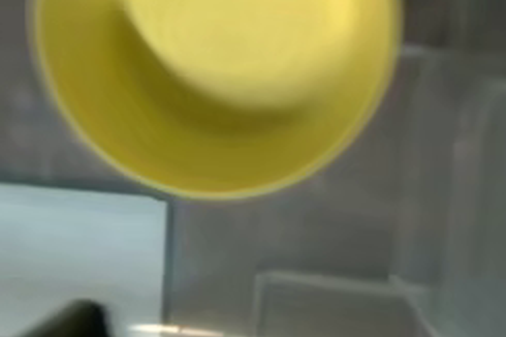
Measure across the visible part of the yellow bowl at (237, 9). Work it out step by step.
Actual size ~ 12.2 cm
Opposite edges: (32, 9), (399, 9)
Size in the image = 399 - 32 = 367 px
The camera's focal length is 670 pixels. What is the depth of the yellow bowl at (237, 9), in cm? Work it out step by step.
Depth = focal length * actual size / size in the image = 670 * 12.2 / 367 = 22.3 cm
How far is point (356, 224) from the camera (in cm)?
30.1
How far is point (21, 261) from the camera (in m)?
0.306
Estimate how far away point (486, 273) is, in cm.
30.1
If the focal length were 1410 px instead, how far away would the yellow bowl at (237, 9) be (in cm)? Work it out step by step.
Depth = focal length * actual size / size in the image = 1410 * 12.2 / 367 = 46.9 cm
